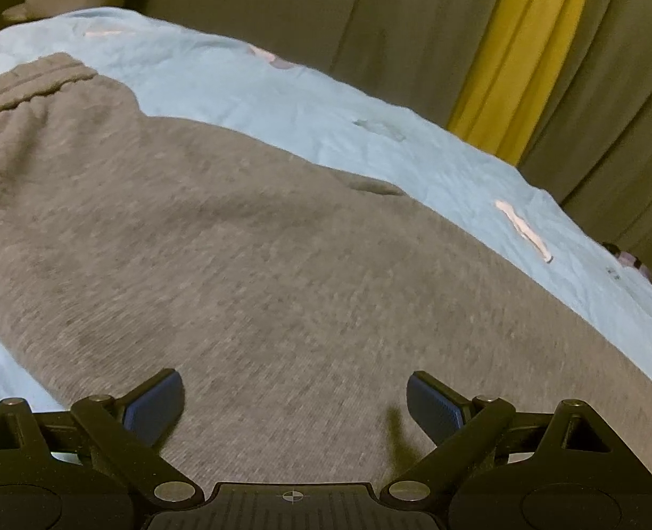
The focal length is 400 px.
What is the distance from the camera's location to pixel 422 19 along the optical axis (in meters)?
0.984

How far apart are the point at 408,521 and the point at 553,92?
4.046 ft

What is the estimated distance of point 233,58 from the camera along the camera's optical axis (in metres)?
0.474

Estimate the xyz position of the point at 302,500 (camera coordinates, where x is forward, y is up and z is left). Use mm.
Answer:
(58, -39, 3)

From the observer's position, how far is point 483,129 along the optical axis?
1060mm

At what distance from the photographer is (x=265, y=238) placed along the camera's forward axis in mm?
217

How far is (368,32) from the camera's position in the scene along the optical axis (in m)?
1.067

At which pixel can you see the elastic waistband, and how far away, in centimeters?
(8, 87), 18.9 centimeters

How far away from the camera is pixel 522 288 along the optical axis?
264 millimetres

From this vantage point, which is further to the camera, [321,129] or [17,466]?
[321,129]

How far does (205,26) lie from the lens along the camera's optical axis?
47.28 inches

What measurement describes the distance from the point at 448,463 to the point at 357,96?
531 millimetres

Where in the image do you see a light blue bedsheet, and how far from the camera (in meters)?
[236, 67], 0.458 meters

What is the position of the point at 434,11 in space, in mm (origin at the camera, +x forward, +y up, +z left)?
(958, 737, -331)

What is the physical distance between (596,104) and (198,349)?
1264 millimetres

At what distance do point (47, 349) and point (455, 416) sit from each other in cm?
14.3

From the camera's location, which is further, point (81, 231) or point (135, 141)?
point (135, 141)

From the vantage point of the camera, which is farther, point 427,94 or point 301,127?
point 427,94

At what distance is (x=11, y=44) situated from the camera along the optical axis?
348 millimetres
